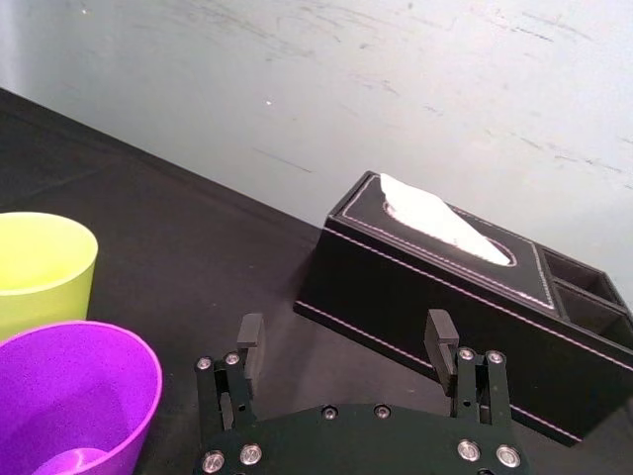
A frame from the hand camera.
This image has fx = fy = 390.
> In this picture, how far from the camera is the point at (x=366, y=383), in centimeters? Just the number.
28.6
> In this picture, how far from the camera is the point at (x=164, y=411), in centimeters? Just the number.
22.4
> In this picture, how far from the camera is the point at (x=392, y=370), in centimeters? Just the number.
30.4
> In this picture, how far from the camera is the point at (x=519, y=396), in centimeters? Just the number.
28.6
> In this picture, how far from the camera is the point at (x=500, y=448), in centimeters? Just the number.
11.1
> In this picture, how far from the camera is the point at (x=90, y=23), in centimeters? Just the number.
72.3
